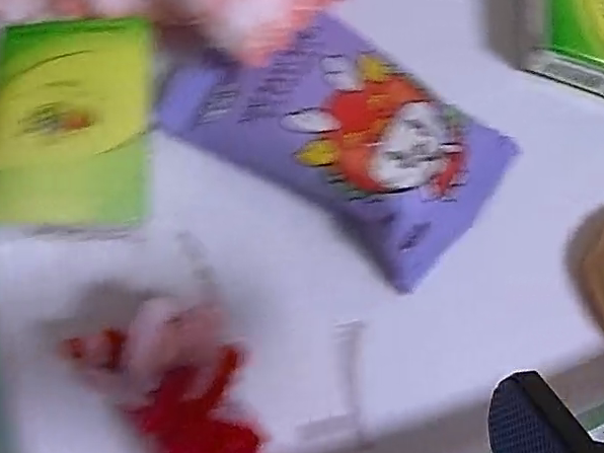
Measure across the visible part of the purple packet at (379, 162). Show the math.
Physical span ≈ 9.2 cm
Opposite edges: (222, 55), (470, 224)
Apparent span = √((470 - 222)² + (224 - 55)²) = 300 px
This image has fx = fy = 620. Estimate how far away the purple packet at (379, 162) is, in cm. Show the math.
Depth = focal length · physical span / apparent span = 620 · 9.2 / 300 = 19.0 cm
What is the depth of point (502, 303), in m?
0.181
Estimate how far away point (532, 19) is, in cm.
20.0
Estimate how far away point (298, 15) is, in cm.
17.6
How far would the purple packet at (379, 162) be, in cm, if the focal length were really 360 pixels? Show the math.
Depth = focal length · physical span / apparent span = 360 · 9.2 / 300 = 11.0 cm
